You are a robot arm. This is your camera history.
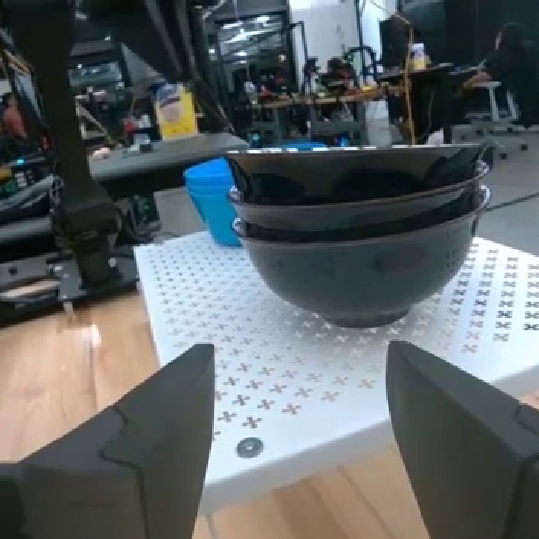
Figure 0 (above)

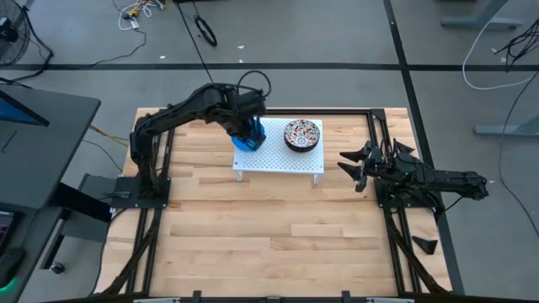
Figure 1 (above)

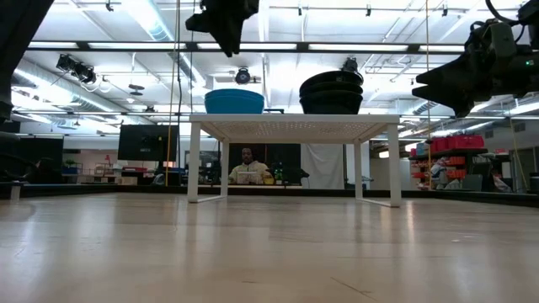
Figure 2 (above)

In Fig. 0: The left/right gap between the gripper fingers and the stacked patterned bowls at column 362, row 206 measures 27 millimeters right.
